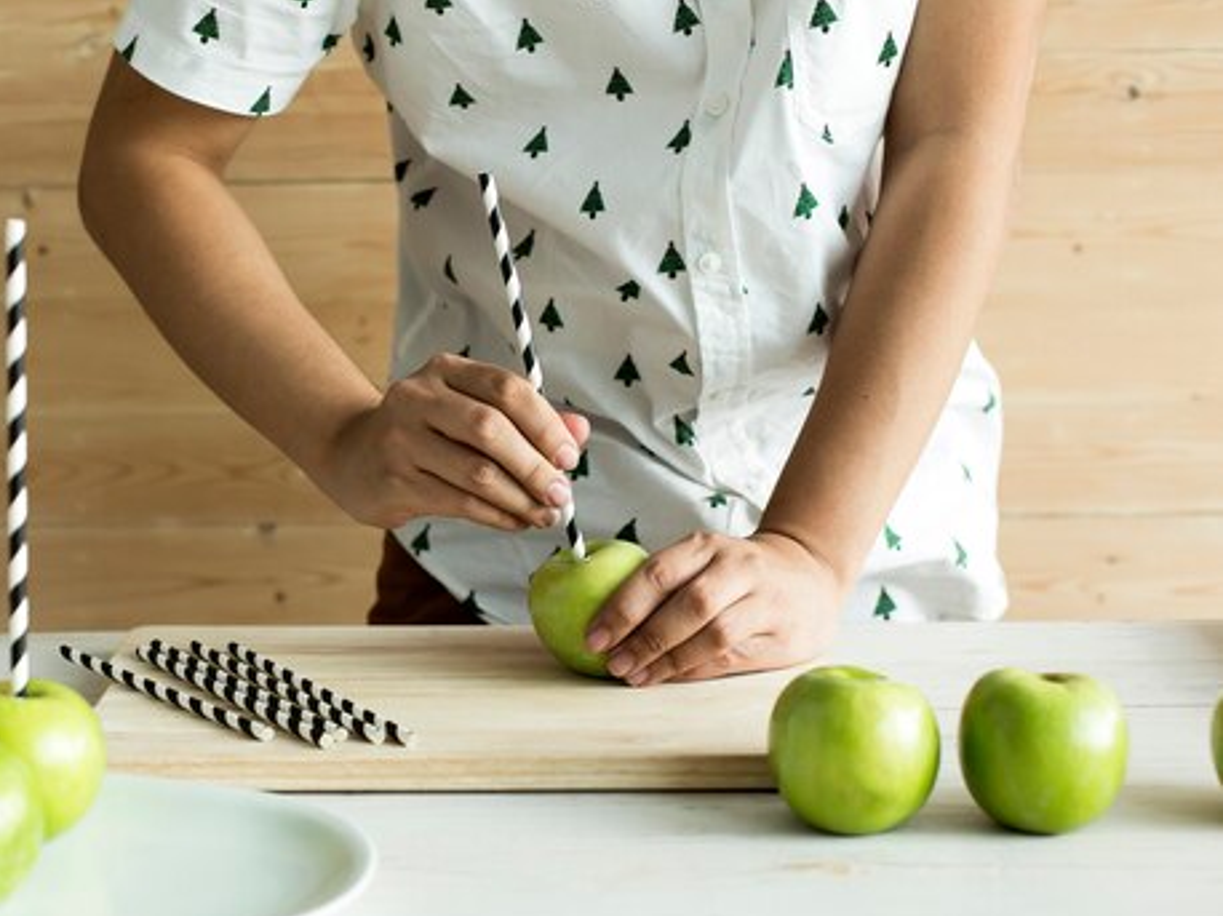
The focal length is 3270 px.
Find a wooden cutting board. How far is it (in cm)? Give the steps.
Location: (455, 717)
Opposite edges: (86, 690), (765, 733)
Size in pixels = sqrt((765 - 86)^2 + (733 - 690)^2) = 680 px
Physical size ≈ 29.7 cm
Distance = focal length * physical size / size in pixels = 3270 * 29.7 / 680 = 142.8 cm
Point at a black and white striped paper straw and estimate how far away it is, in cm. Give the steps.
Location: (17, 444)
Opposite edges: (12, 220), (17, 695)
Size in pixels = sqrt((17 - 12)^2 + (695 - 220)^2) = 475 px
Physical size ≈ 17.5 cm
Distance = focal length * physical size / size in pixels = 3270 * 17.5 / 475 = 120.5 cm
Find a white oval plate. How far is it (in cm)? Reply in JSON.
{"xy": [76, 882], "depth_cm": 123.2}
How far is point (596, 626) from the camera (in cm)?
148.3
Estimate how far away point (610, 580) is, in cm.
149.8
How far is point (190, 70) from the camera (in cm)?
172.7
